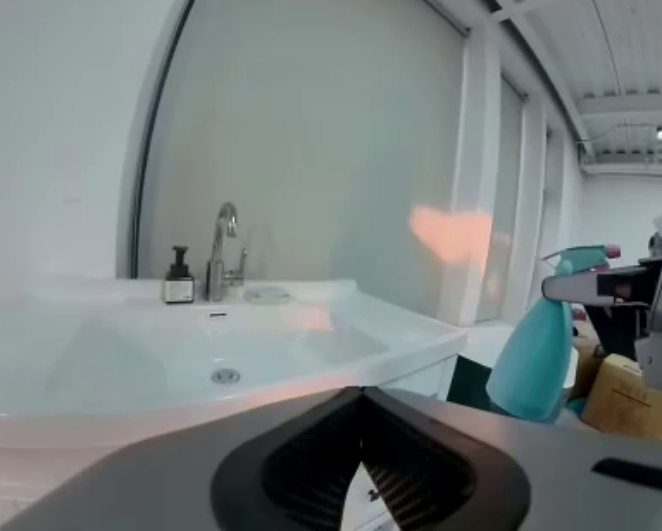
What's the range from the camera to pixel (185, 404)? A rough figure will do.
About 27cm

Could you check which is nearer to the camera, pixel (387, 40) or pixel (209, 278)?
Pixel (209, 278)

Has pixel (142, 335) got more than 86cm of space between it and the camera?
No

What is the true 3D distance from pixel (185, 404) to pixel (209, 278)? A rough figure will do.
About 44cm

